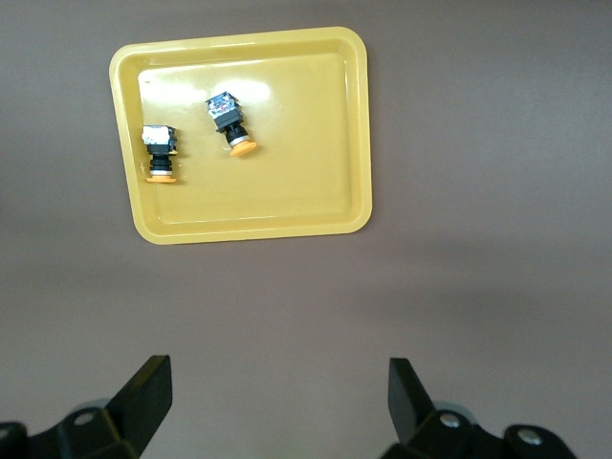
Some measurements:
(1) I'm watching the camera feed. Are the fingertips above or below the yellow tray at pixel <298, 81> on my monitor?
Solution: below
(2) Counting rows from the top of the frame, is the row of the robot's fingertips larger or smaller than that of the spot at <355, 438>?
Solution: smaller
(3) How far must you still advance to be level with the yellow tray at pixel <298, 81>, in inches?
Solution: 14.5
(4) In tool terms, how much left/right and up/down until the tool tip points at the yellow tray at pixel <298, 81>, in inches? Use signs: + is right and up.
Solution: [0.0, 8.7]
